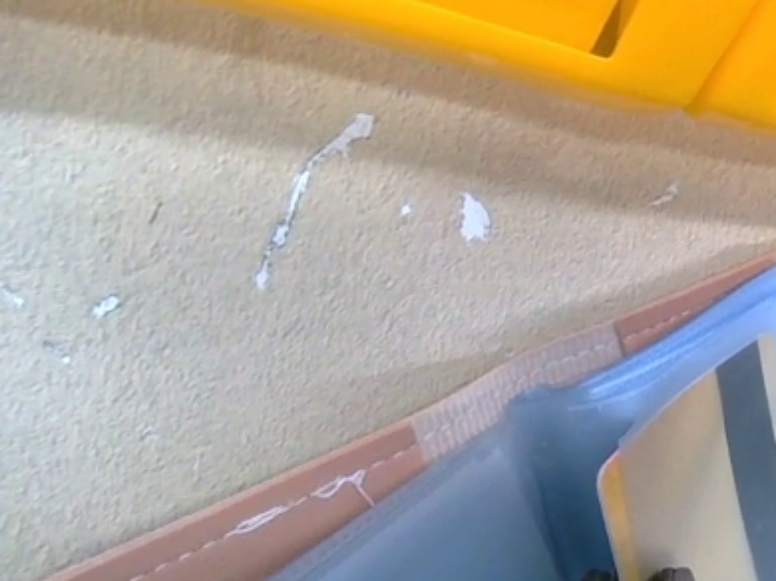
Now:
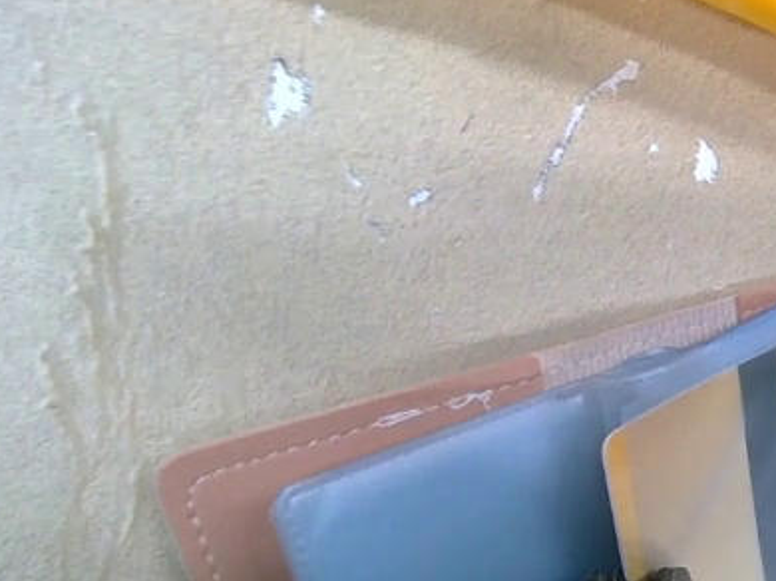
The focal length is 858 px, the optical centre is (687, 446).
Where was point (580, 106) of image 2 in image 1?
[302, 174]
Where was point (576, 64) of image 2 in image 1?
[289, 127]
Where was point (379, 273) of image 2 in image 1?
[66, 399]
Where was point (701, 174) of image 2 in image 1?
[470, 231]
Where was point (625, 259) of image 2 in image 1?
[387, 339]
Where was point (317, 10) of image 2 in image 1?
out of view
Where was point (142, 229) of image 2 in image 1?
out of view
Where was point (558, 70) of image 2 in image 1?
[266, 137]
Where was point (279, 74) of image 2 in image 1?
out of view
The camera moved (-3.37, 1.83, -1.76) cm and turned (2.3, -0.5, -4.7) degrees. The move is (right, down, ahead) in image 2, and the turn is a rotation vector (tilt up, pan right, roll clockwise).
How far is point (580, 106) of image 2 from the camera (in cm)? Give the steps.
In image 1: (302, 174)
Lens distortion: small
With the camera's turn undone = (302, 174) rotated by (-2.3, 0.5, 4.7) degrees = (337, 183)
Disparity in x = 337 - 580 = -243 px
Pixels from centre = 337 - 687 = -350 px
Depth = (focal length * move right - pixels from centre * move ahead) / disparity = (858 * (-3.37) - (-350) * (-1.76)) / (-243) = (-2891.46 - 616) / (-243) = -3507.46 / (-243) = 14.4 cm
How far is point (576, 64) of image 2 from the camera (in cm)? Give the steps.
In image 1: (289, 127)
Lens distortion: small
With the camera's turn undone = (289, 127) rotated by (-2.3, 0.5, 4.7) degrees = (329, 136)
Disparity in x = 329 - 576 = -247 px
Pixels from centre = 329 - 687 = -358 px
Depth = (focal length * move right - pixels from centre * move ahead) / disparity = (858 * (-3.37) - (-358) * (-1.76)) / (-247) = (-2891.46 - 630.08) / (-247) = -3521.54 / (-247) = 14.3 cm
